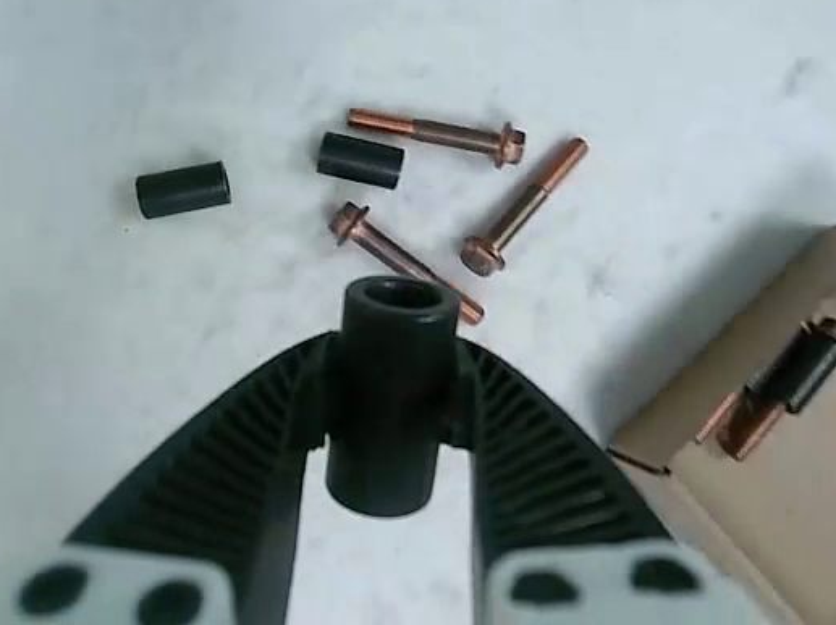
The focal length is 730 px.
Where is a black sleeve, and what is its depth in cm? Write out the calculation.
Pixel: (393, 407)
Opposite edges: (387, 518), (411, 278)
Span in pixels = sqrt((411 - 387)^2 + (518 - 278)^2) = 241 px
Actual span: about 4.1 cm
Depth = focal length * actual span / span in pixels = 730 * 4.1 / 241 = 12.4 cm
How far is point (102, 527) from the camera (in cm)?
8.2
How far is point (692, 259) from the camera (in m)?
0.310
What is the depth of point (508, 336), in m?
0.298
